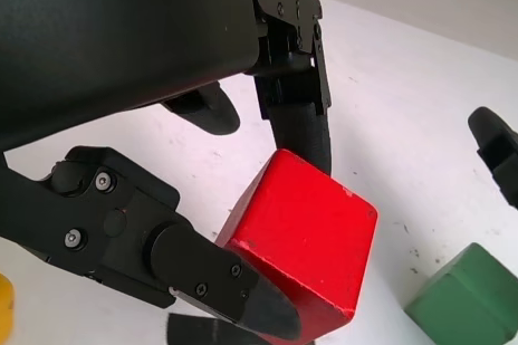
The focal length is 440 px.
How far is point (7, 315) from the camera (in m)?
0.17
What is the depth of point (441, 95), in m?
0.52
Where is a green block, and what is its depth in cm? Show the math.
Position in the image: (471, 308)
Opposite edges: (436, 343), (508, 272)
Apparent span = sqrt((508 - 436)^2 + (343 - 272)^2) = 101 px
Actual span ≈ 6.2 cm
Distance = focal length * actual span / apparent span = 440 * 6.2 / 101 = 27.0 cm
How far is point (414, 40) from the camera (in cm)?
62.3
